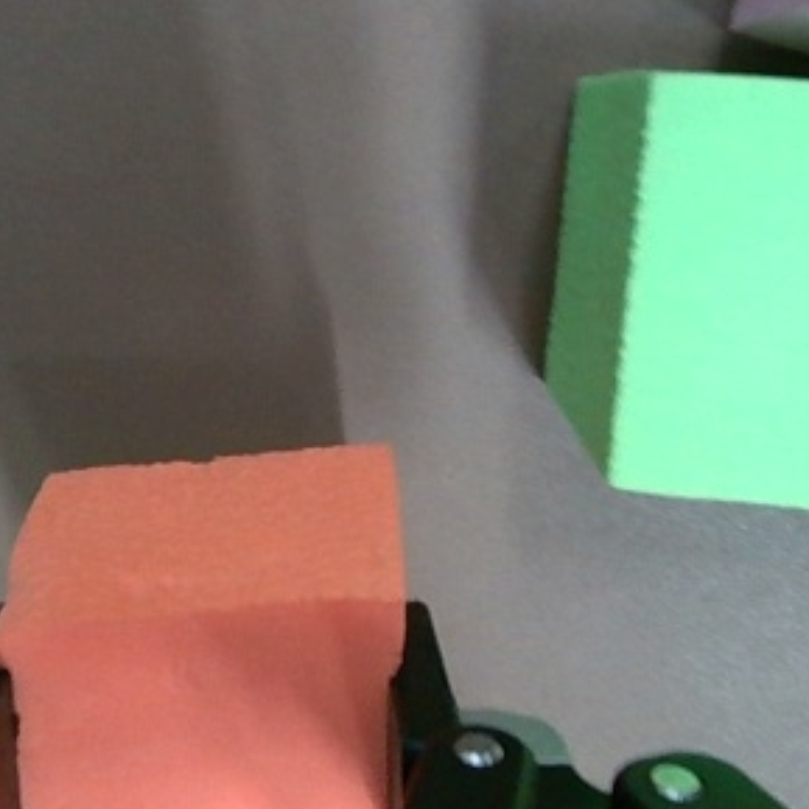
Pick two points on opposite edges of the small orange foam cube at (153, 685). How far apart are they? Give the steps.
Real size ≈ 4.9 cm
Endpoints: (1, 685), (390, 685)
Apparent size = 390 − 1 = 389 px
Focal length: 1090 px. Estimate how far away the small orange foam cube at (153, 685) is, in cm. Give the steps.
Depth = focal length × real size / apparent size = 1090 × 4.9 / 389 = 13.7 cm
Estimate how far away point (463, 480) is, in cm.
21.7
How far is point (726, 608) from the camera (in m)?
0.214
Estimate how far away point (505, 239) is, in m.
0.210
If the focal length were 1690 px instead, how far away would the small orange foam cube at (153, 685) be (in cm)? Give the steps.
Depth = focal length × real size / apparent size = 1690 × 4.9 / 389 = 21.3 cm
